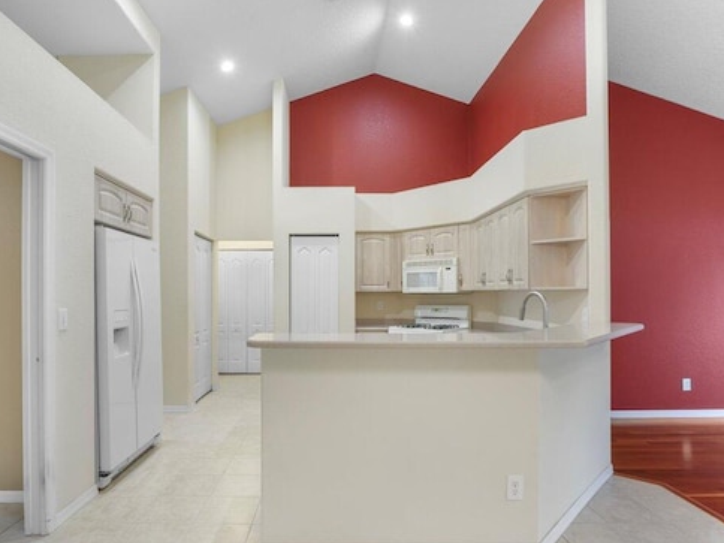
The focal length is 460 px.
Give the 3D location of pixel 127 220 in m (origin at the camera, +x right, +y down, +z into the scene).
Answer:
(-1.81, -0.39, 3.45)

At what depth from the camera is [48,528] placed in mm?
2318

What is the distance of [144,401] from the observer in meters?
3.46

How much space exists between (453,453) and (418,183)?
4.84 m

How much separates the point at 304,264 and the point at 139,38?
114 inches

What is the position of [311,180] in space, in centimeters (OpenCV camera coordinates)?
(-72, -128, 651)

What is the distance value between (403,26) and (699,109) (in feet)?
10.5

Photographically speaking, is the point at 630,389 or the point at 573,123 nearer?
the point at 573,123

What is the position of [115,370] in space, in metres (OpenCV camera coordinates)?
(-1.71, 0.68, 3.04)

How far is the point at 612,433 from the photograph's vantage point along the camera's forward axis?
4.47 meters

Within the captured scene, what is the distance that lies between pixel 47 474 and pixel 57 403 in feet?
1.25

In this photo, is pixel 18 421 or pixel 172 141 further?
pixel 172 141

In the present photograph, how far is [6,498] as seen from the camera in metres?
2.67

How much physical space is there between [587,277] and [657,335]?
2.13 metres

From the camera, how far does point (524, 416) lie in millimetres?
2239

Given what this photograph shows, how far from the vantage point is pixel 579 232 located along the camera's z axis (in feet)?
11.6

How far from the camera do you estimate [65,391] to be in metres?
2.54

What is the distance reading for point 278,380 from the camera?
2.18 metres

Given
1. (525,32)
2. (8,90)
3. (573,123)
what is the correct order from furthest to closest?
(525,32)
(573,123)
(8,90)

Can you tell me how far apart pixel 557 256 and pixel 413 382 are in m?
2.19

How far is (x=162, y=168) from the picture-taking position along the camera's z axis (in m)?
5.08

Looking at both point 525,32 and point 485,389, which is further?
point 525,32

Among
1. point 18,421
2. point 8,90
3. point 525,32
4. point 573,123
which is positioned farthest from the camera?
point 525,32
